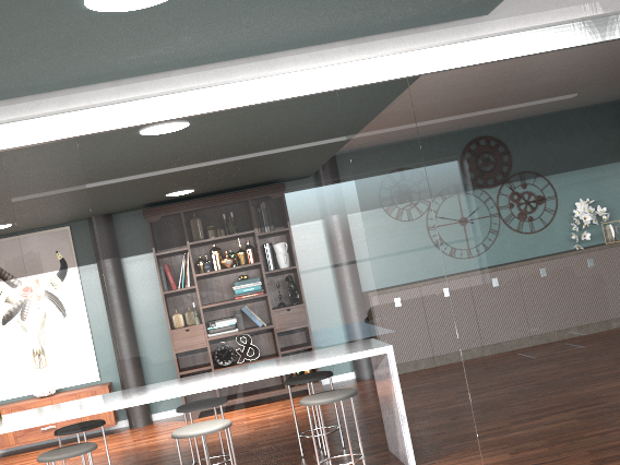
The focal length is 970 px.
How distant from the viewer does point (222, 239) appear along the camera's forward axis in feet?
11.9

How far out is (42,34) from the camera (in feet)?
8.92

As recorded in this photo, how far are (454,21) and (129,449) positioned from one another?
2.01m

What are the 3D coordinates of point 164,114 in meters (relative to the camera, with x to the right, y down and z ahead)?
(-0.54, -0.44, 3.61)

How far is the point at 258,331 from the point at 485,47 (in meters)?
1.39

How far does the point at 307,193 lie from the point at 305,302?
41cm

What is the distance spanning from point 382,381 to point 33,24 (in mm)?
1852

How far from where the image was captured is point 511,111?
149 inches

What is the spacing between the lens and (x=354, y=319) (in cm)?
367

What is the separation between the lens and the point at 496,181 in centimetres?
375

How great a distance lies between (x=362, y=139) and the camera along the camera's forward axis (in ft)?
12.1

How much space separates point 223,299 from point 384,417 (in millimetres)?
760

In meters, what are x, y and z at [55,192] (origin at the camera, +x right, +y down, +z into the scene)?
(-0.94, -0.15, 3.57)

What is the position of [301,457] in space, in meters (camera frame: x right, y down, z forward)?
(-0.03, 0.85, 3.62)

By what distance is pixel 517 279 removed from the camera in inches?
147

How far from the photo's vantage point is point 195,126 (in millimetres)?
3633

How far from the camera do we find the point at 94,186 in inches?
141

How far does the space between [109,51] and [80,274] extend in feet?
2.99
